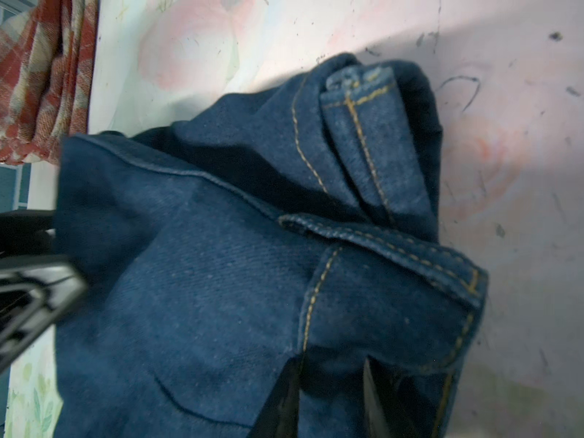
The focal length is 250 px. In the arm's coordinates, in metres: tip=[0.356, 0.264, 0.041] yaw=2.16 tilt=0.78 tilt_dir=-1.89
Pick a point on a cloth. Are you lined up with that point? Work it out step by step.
Cloth: pixel (37, 55)
Spot straight below the gripper: (324, 370)
Error right in the picture ≈ -0.363 m
Error up in the picture ≈ 0.258 m
Picture right, in the arm's axes = (cos(yaw), sin(yaw)) = (cos(2.16), sin(2.16)) = (-0.556, 0.831)
Picture up, in the arm's axes = (-sin(yaw), cos(yaw)) = (-0.831, -0.556)
Move = error right × picture right + error up × picture up = -0.363 × (-0.556, 0.831) + 0.258 × (-0.831, -0.556) = (-0.013, -0.445) m
Target = tip + move = (0.356, 0.264) + (-0.013, -0.445) = (0.343, -0.181) m
Length of the move = √((-0.013)² + (-0.445)²) = 0.445 m
Lined up (within 0.02 m)? 0.445 ≥ 0.02, so no
